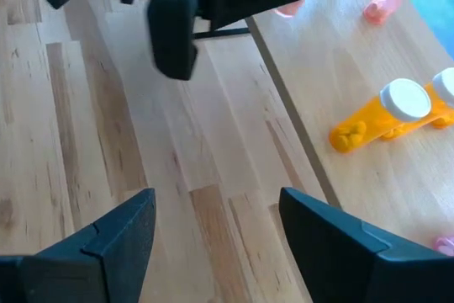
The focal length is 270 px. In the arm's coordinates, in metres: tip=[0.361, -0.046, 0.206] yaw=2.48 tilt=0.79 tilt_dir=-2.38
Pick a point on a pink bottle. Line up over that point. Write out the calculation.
Pink bottle: pixel (377, 16)
Going straight down, the gripper lands at: (177, 248)
Error right in the image ≈ 0.180 m
Error up in the image ≈ 0.206 m
Image right, in the arm's axes = (cos(yaw), sin(yaw)) = (cos(2.48), sin(2.48)) = (-0.789, 0.614)
Image up, in the arm's axes = (-sin(yaw), cos(yaw)) = (-0.614, -0.789)
Move = error right × image right + error up × image up = 0.180 × (-0.789, 0.614) + 0.206 × (-0.614, -0.789) = (-0.269, -0.052) m
New position = tip + move = (0.361, -0.046) + (-0.269, -0.052) = (0.092, -0.098) m
Length of the move = √((-0.269)² + (-0.052)²) = 0.274 m
Lined up already (within 0.02 m)? 0.274 ≥ 0.02, so no
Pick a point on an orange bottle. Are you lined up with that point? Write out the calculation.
Orange bottle: pixel (398, 106)
Going straight down, the gripper lands at: (177, 248)
Error right in the image ≈ 0.107 m
Error up in the image ≈ 0.059 m
Image right, in the arm's axes = (cos(yaw), sin(yaw)) = (cos(2.48), sin(2.48)) = (-0.789, 0.614)
Image up, in the arm's axes = (-sin(yaw), cos(yaw)) = (-0.614, -0.789)
Move = error right × image right + error up × image up = 0.107 × (-0.789, 0.614) + 0.059 × (-0.614, -0.789) = (-0.121, 0.019) m
New position = tip + move = (0.361, -0.046) + (-0.121, 0.019) = (0.240, -0.027) m
Length of the move = √((-0.121)² + 0.019²) = 0.122 m
Lined up (within 0.02 m)? 0.122 ≥ 0.02, so no
